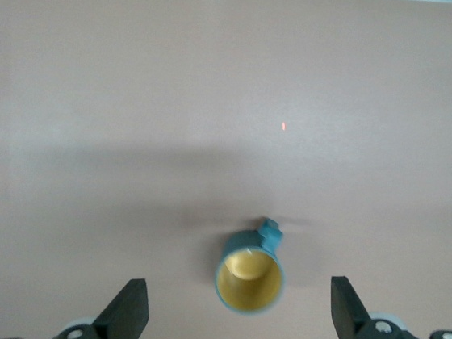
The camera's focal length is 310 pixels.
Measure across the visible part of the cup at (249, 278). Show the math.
Physical size: about 10.6 cm
Edges: (247, 231), (251, 312)
Size in the image = sqrt((251 - 247)^2 + (312 - 231)^2) = 81 px
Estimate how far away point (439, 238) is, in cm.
47.3
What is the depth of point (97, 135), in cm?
43.8
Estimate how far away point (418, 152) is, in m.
0.461
